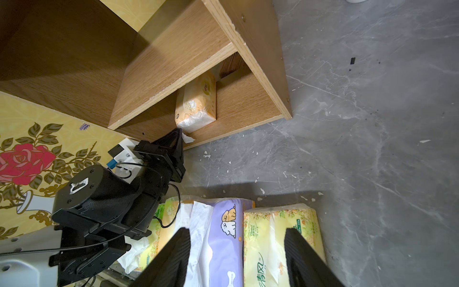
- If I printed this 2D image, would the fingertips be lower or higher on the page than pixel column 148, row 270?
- Higher.
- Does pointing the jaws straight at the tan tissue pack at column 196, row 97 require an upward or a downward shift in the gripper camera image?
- Up.
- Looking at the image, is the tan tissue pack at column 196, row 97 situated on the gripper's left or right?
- Left.
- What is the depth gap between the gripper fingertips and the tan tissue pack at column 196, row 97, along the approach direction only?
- 0.282 metres.
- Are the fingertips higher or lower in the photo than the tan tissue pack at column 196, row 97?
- Lower.
